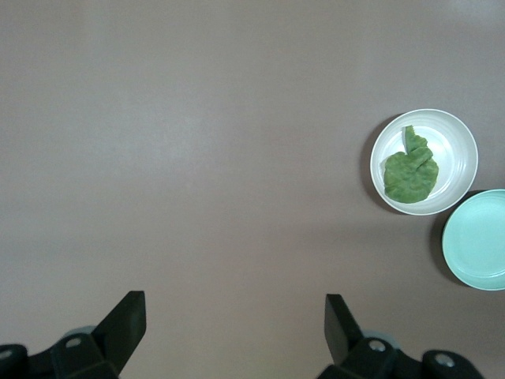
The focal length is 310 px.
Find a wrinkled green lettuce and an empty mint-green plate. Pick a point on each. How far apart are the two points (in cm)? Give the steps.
Wrinkled green lettuce: at (410, 172), depth ≈ 57.2 cm
Empty mint-green plate: at (477, 241), depth ≈ 59.5 cm
Difference across the image ≈ 19.6 cm
Depth difference = 59.5 - 57.2 = 2.3 cm
Distance = √(difference across the image² + depth difference²) = √(19.6² + 2.3²) = 19.7 cm
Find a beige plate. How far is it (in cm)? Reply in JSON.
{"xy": [459, 146], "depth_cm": 57.1}
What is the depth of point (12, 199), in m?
0.62
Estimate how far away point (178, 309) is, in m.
0.64
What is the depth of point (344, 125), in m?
0.59
